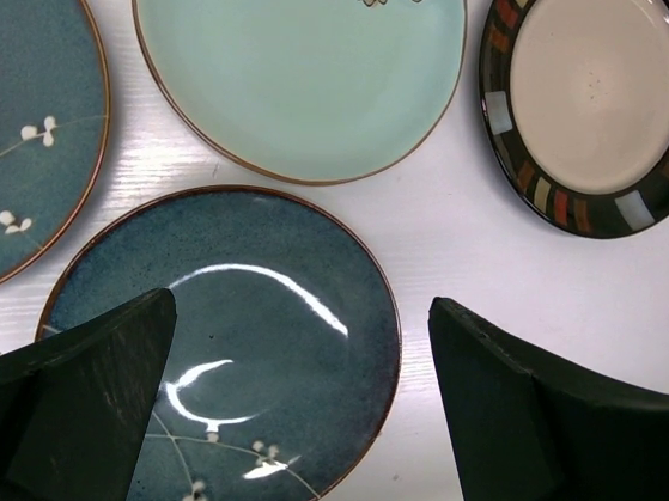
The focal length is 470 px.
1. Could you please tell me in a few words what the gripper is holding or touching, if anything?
Nothing that can be seen.
2. How far into the scene is the spot at (468, 148), counting from the camera, in millimeters?
Looks like 330 mm.
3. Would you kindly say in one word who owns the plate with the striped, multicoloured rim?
Unknown
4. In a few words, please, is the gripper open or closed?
It is open.
5. I want to know how far the spot at (120, 240) is from the camera. I need it in millimeters.
The spot at (120, 240) sits about 246 mm away.
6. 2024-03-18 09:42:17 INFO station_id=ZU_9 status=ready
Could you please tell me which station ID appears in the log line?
The station ID in the log line is ZU_9.
7. Say which is nearer to the lens: the spot at (204, 218) or the spot at (543, 426).
The spot at (543, 426), it seems.
